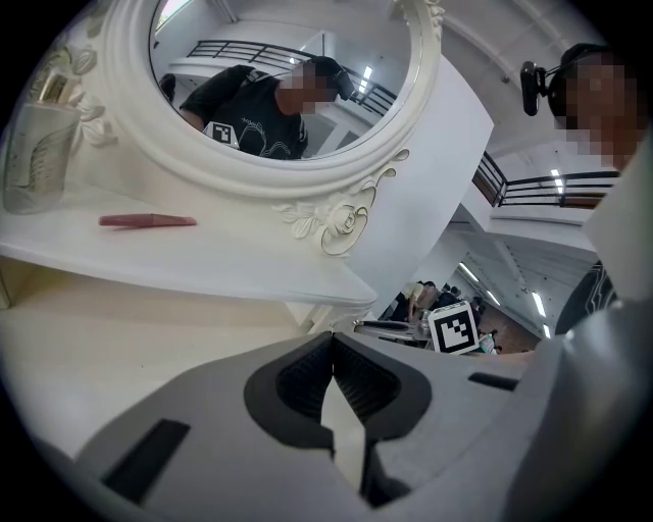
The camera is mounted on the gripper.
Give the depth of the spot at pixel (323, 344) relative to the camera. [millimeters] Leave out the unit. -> 90
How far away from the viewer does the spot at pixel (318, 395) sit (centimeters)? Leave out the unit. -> 7.9
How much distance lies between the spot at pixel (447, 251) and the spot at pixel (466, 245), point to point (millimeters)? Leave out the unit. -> 767
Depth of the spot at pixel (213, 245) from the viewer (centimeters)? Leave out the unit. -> 14.8
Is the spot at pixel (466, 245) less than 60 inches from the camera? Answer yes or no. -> no
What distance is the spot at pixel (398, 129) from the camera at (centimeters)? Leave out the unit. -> 23.7
